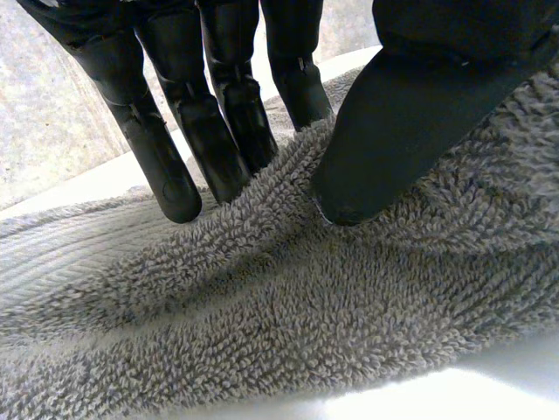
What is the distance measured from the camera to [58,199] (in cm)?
47.1

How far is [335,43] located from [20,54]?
2.352 feet

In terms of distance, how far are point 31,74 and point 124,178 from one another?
218 mm

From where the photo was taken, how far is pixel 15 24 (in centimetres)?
48.1

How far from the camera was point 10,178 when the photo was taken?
1.647ft

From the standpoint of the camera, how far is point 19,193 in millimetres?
512

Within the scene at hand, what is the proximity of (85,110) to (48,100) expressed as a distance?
51 millimetres

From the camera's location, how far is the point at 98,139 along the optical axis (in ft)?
1.878

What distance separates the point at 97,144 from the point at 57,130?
0.197 feet

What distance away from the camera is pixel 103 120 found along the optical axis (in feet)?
1.881

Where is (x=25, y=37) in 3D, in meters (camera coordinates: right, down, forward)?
(-0.367, -0.253, 0.490)

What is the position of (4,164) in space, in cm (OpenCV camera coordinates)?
(-40.2, -7.0, 49.5)

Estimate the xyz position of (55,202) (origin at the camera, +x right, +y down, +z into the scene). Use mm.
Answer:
(-306, -14, 462)

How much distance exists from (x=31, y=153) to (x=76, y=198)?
14.3 centimetres

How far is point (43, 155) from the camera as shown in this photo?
0.524 metres

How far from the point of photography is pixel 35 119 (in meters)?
0.511

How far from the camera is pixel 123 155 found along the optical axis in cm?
59.8
